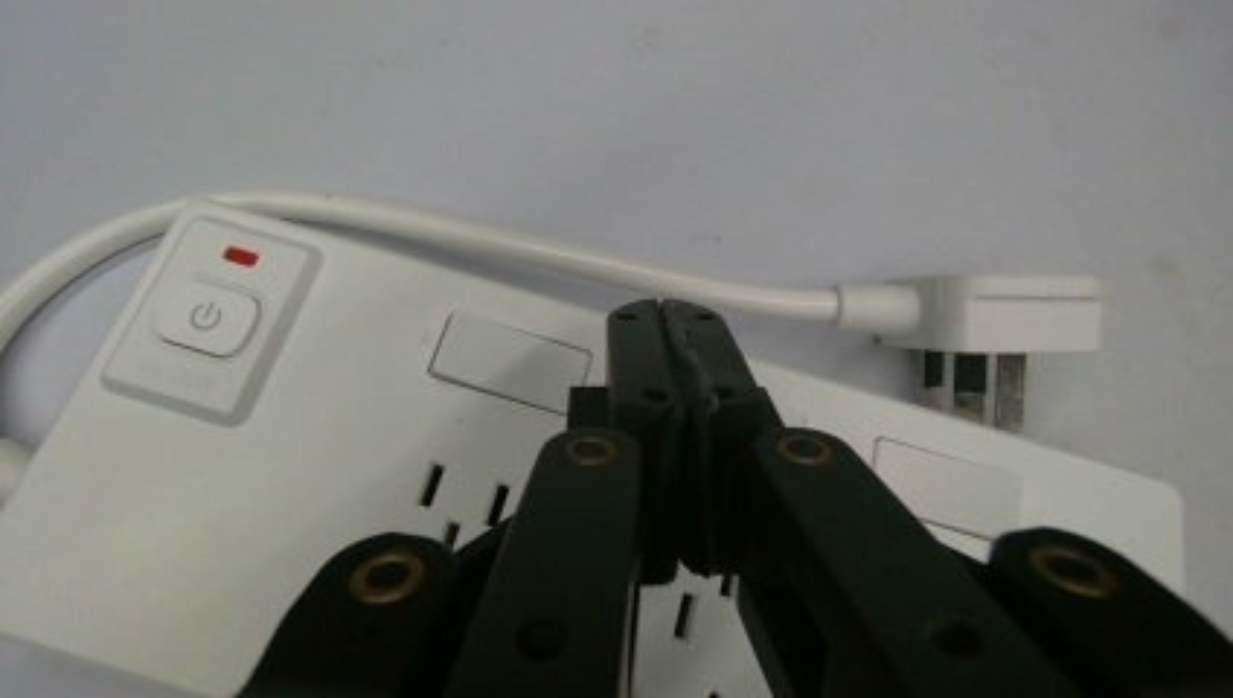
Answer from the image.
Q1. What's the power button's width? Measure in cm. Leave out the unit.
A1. 1.8

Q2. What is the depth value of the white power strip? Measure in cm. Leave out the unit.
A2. 12.0

